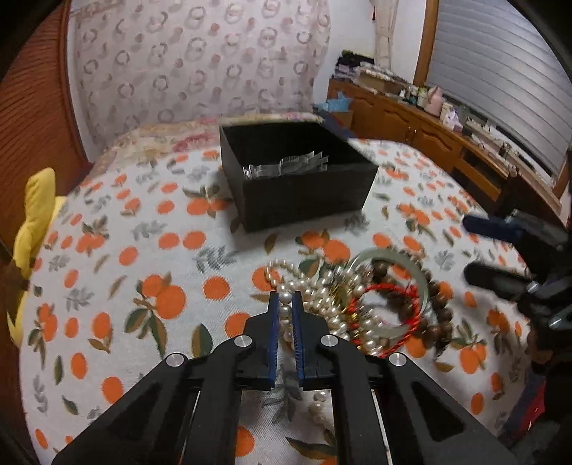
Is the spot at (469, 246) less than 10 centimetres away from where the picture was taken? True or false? false
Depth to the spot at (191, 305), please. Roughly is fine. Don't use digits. fourteen centimetres
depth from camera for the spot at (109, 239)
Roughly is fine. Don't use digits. seventeen centimetres
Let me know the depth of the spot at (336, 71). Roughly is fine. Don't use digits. one hundred sixty-nine centimetres
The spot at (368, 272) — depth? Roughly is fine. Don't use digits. sixteen centimetres
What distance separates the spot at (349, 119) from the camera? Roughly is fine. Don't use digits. one hundred sixty-seven centimetres
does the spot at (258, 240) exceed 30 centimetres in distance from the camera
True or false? false
